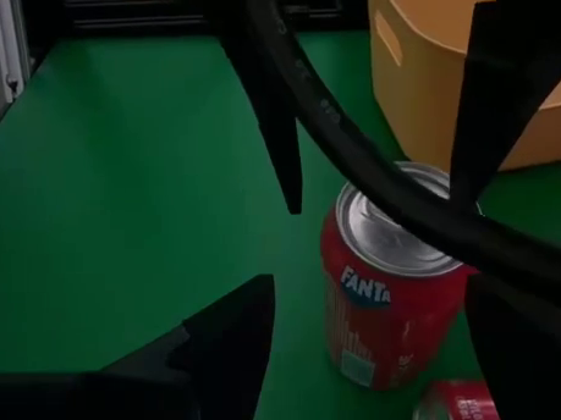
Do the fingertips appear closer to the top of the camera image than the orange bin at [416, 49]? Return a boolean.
False.
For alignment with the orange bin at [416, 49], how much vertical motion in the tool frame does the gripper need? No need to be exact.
A correction of 70 millimeters up.
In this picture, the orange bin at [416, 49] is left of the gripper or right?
Right, no doubt.
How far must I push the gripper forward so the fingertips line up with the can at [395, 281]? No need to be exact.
30 millimeters ahead.
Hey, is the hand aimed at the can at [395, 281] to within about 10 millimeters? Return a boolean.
False
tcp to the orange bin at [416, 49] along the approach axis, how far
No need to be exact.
About 173 millimeters along the axis.
